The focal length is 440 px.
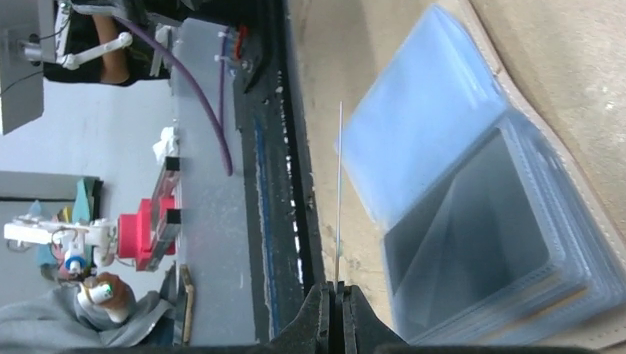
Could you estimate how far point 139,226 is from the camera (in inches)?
42.69

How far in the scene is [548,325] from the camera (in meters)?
0.131

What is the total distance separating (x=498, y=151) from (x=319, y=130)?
7.66 inches

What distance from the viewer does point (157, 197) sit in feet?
3.246

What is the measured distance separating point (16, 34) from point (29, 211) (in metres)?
1.861

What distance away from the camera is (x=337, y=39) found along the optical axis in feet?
1.025

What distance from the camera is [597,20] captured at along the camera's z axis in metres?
0.140

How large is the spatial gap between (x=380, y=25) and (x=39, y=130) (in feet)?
9.862

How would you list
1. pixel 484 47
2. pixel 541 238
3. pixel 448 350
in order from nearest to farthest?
pixel 448 350 → pixel 541 238 → pixel 484 47

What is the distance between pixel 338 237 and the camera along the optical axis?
0.290 m

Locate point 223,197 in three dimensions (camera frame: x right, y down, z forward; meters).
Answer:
(-0.112, 0.026, 0.556)

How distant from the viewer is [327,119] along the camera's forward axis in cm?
32.1

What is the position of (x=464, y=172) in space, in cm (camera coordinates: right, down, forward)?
(5.8, -0.2, 16.4)

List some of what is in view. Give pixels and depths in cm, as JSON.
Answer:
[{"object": "card", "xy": [339, 195], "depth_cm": 29.5}]

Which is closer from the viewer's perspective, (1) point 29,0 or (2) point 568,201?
(2) point 568,201

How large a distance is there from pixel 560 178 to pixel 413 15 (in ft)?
0.430

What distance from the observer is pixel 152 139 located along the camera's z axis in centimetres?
289.2

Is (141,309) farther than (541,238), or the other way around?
(141,309)
